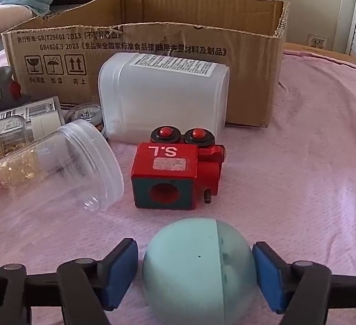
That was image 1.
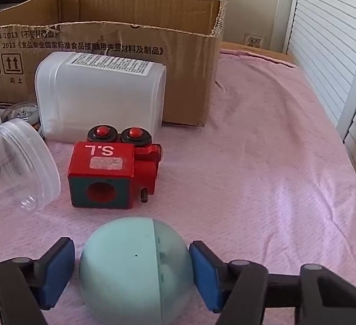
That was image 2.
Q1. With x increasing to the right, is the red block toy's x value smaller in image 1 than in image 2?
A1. No

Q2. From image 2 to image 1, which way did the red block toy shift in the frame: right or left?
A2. Right

